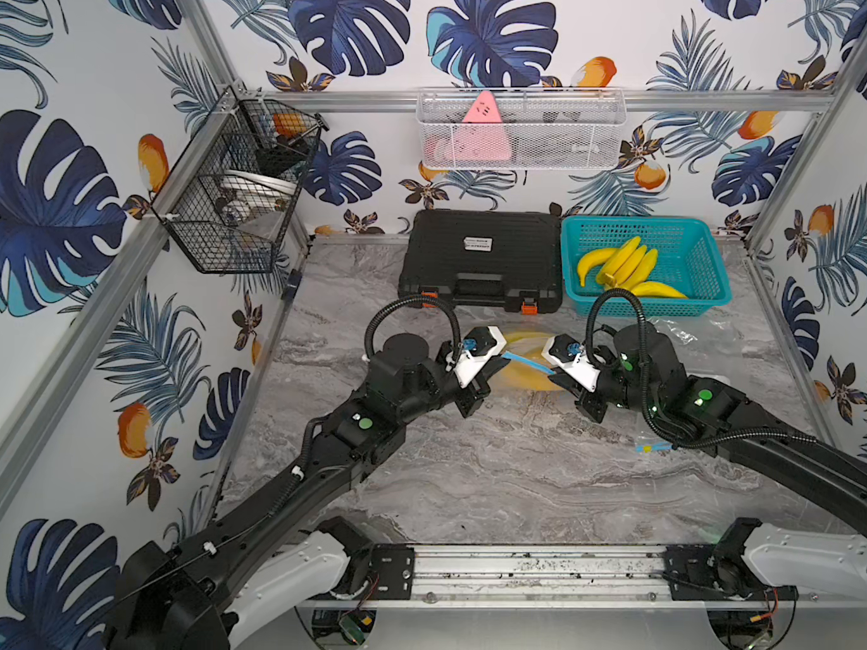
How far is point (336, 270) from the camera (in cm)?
117.7
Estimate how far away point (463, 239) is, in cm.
113.2
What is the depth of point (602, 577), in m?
0.77
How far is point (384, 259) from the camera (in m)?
1.20
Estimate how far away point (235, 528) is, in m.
0.45
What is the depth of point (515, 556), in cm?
78.8
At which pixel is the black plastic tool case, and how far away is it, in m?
(473, 259), 1.100 m
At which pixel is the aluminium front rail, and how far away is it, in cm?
(453, 576), 77.2 cm
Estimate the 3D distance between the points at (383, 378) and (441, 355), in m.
0.15
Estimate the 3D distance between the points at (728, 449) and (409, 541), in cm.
54.6
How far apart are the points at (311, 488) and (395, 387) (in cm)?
13.8
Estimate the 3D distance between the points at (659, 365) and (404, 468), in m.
0.54
